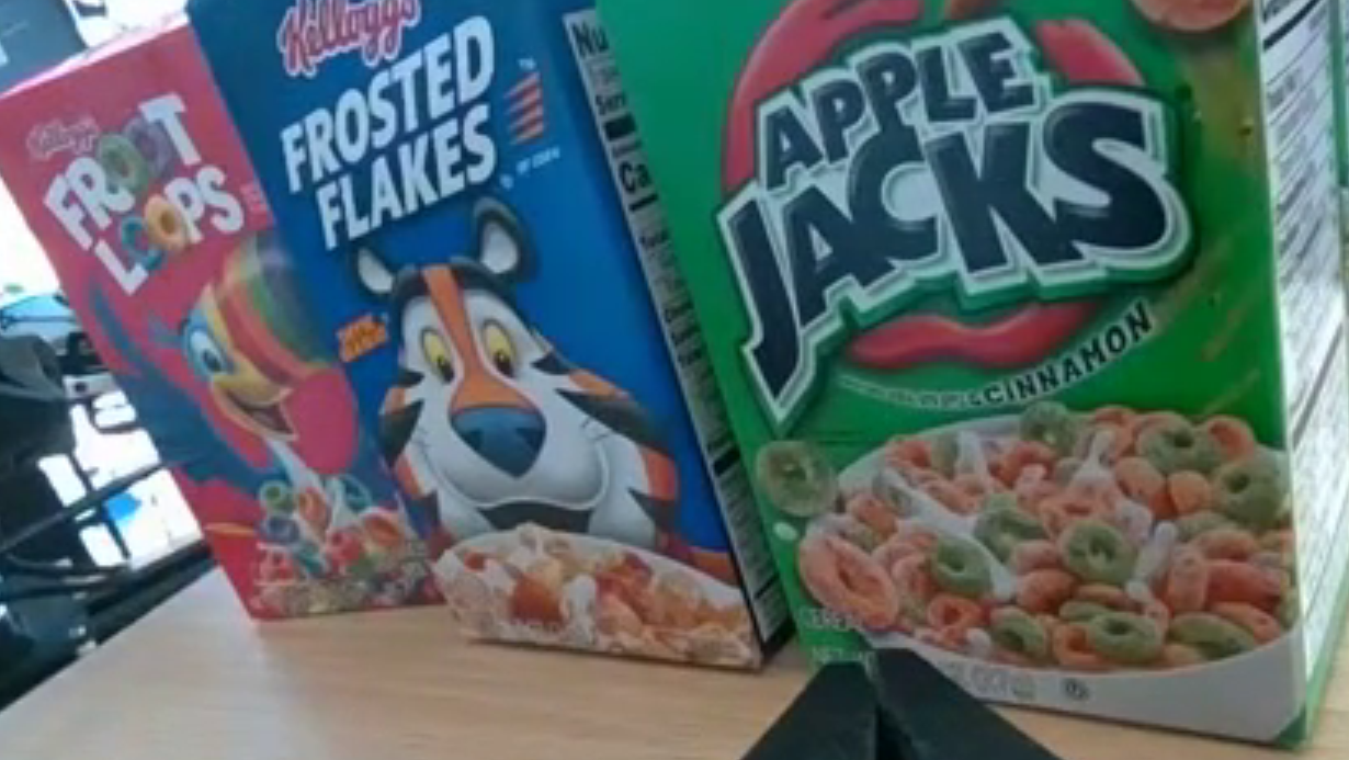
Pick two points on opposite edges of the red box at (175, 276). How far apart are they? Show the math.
True size: about 12.0 cm
Endpoints: (71, 60), (337, 611)
Size in pixels = sqrt((337 - 71)^2 + (611 - 60)^2) = 612 px
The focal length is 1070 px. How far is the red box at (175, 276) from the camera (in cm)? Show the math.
Depth = focal length * true size / size in pixels = 1070 * 12.0 / 612 = 21.0 cm
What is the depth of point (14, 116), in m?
0.203
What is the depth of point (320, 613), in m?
0.246
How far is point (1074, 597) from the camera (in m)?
0.134
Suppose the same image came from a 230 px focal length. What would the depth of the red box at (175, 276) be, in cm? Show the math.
Depth = focal length * true size / size in pixels = 230 * 12.0 / 612 = 4.5 cm
